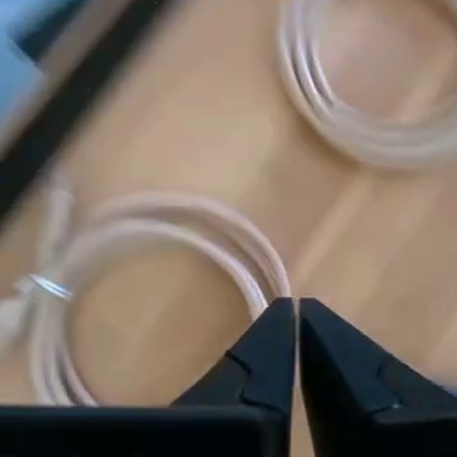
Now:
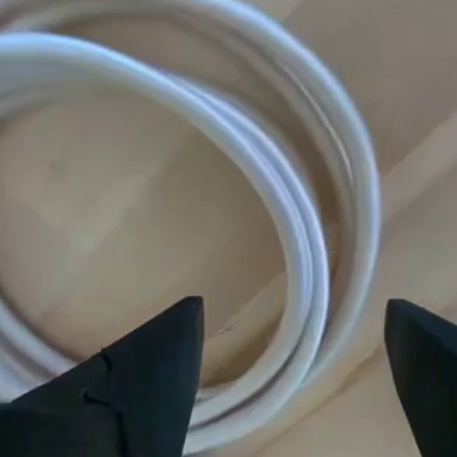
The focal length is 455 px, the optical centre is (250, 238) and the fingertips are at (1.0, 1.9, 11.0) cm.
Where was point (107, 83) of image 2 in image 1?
[166, 243]
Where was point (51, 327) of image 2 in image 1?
[102, 396]
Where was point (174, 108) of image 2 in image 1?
[201, 251]
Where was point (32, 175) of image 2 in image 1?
[110, 302]
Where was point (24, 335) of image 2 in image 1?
[91, 402]
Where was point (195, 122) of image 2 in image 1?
[211, 256]
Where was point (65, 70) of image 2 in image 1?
[144, 241]
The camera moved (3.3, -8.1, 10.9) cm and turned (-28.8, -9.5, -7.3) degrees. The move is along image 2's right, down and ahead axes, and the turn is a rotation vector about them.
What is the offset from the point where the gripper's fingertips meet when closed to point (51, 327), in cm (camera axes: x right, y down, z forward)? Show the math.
Same point in image 1: (102, 396)
Lens distortion: small
Corrected for the turn = (102, 396) rotated by (28.8, 9.5, 7.3) degrees = (183, 145)
Disparity in y = 145 - 327 = -182 px
Pixels from centre = 145 - 238 = -93 px
Depth = (focal length × move down - pixels from centre × move ahead) / disparity = (455 × (-8.1) - (-93) × 10.9) / (-182) = (-3685.5 - (-1013.7)) / (-182) = -2671.8 / (-182) = 14.7 cm
Right of the camera = (x - centre x) × depth / focal length = (51 - 250) × 14.7 / 455 = -6.4 cm
Down from the camera = (y - centre y) × depth / focal length = (327 - 238) × 14.7 / 455 = 2.9 cm
From the fingertips = (right, down, depth) - fingertips = (-6.4, 2.9, 14.7) - (1.0, 1.9, 11.0) = (-7.4, 1.0, 3.7) cm
Between the fingers? no
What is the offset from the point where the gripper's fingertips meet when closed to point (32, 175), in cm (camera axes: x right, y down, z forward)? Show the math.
Same point in image 1: (110, 302)
Lens distortion: small
Corrected for the turn = (110, 302) rotated by (28.8, 9.5, 7.3) degrees = (192, 53)
Disparity in x = 192 - 32 = 160 px
Pixels from centre = 192 - 250 = -58 px
Depth = (focal length × move right - pixels from centre × move ahead) / disparity = (455 × 3.3 - (-58) × 10.9) / 160 = (1501.5 - (-632.2)) / 160 = 2133.7 / 160 = 13.3 cm
Right of the camera = (x - centre x) × depth / focal length = (32 - 250) × 13.3 / 455 = -6.4 cm
Down from the camera = (y - centre y) × depth / focal length = (175 - 238) × 13.3 / 455 = -1.8 cm
From the fingertips = (right, down, depth) - fingertips = (-6.4, -1.8, 13.3) - (1.0, 1.9, 11.0) = (-7.4, -3.7, 2.3) cm
Between the fingers? no
